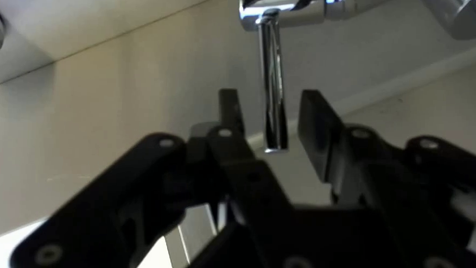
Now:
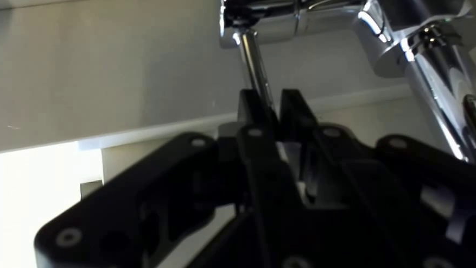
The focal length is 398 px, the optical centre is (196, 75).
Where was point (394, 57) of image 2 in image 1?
[473, 13]
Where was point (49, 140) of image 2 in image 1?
hidden
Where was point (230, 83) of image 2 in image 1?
[287, 86]
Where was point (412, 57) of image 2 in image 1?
out of view
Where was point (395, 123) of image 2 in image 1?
out of view
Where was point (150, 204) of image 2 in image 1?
on the gripper
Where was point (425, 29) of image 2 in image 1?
out of view
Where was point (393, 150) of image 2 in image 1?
on the gripper
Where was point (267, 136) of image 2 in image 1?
on the gripper
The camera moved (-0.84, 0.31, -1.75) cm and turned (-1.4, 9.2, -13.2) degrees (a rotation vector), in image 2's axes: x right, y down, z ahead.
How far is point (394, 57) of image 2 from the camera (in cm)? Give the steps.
Match in image 1: (473, 13)
Lens distortion: small
Without the rotation = (473, 13) rotated by (1.4, -9.2, 13.2) degrees = (395, 62)
Shift in y = 62 - 57 = 5 px, too small to triangulate
Depth ~ 19.1 cm
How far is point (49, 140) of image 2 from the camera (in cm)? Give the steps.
Match in image 1: hidden, so can't triangulate
Depth ~ 22.5 cm
